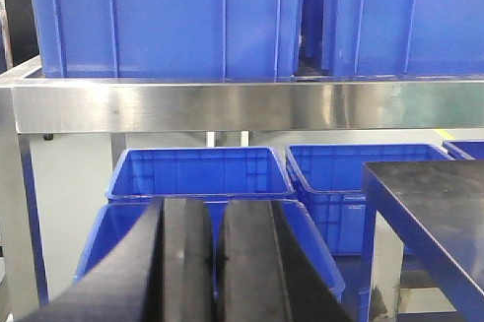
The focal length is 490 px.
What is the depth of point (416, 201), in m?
0.516
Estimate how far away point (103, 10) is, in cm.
59.6
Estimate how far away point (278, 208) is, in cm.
11.3
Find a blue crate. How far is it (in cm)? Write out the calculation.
Pixel: (192, 12)
Edges: (36, 13), (299, 12)
Apparent span = √((299 - 36)² + (13 - 12)²) = 263 px
Actual span ≈ 32.0 cm
Depth = focal length × actual span / apparent span = 490 × 32.0 / 263 = 59.6 cm
